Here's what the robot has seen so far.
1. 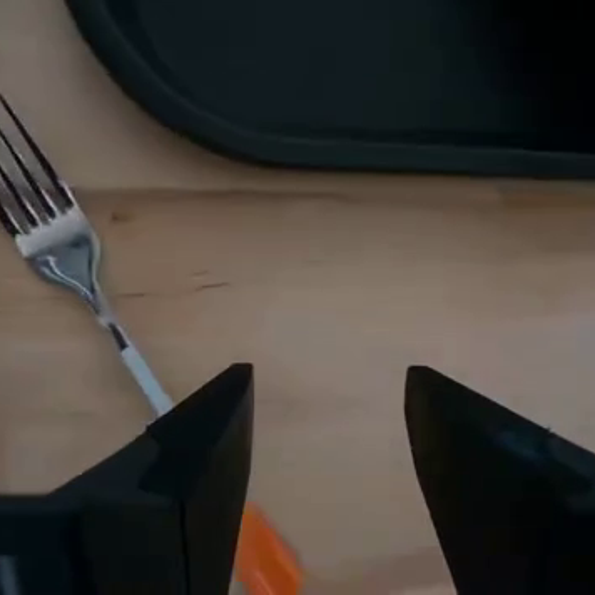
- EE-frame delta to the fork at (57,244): left: 8 cm, up: 2 cm and forward: 6 cm
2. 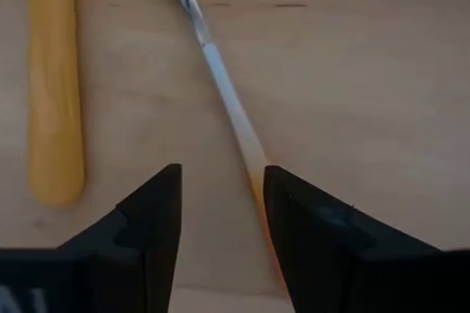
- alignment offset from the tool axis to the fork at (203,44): left: 1 cm and up: 4 cm
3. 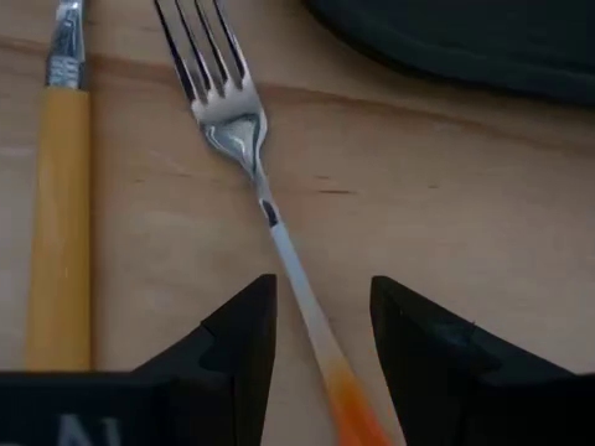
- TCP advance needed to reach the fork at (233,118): 3 cm
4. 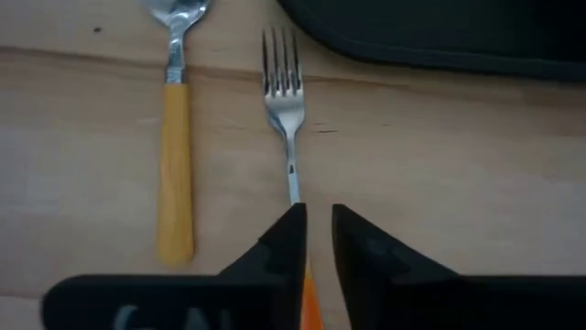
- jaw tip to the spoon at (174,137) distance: 9 cm
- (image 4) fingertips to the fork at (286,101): left: 2 cm, up: 3 cm and forward: 7 cm
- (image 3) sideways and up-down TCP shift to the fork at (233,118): left: 3 cm and up: 4 cm
